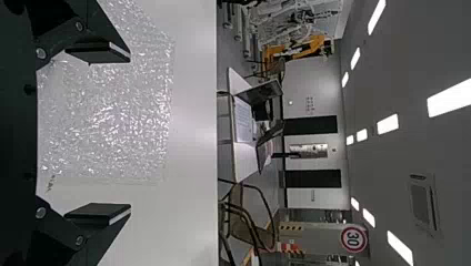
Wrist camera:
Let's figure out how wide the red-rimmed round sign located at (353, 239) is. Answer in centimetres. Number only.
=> 43.1
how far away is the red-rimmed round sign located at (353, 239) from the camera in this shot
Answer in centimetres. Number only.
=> 424.1
